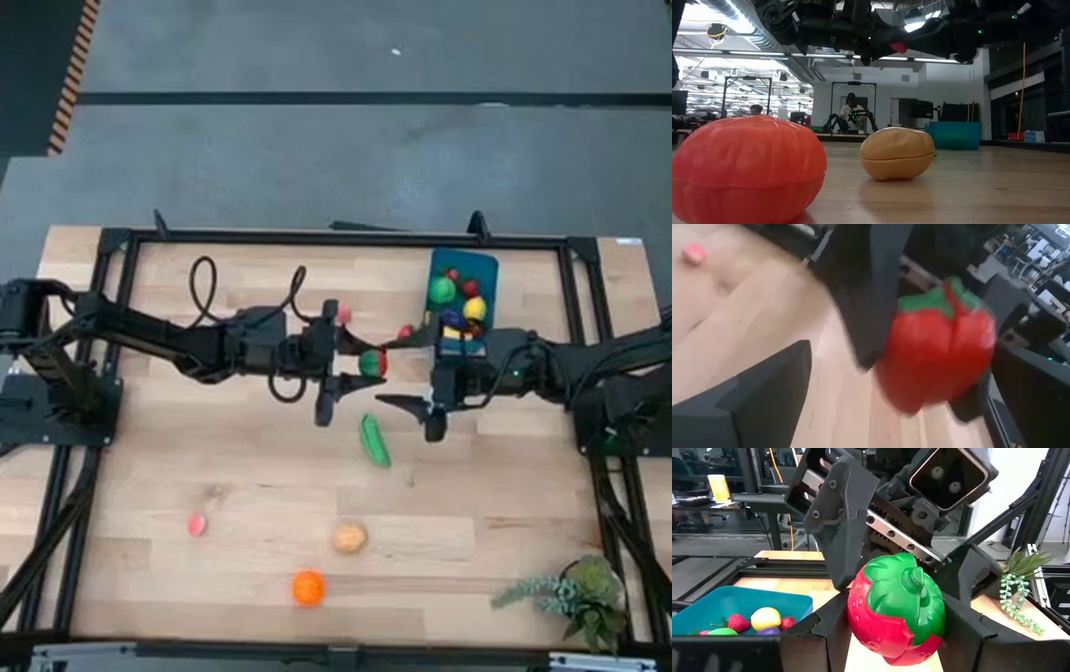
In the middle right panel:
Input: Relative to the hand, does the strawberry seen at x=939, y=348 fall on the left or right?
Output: right
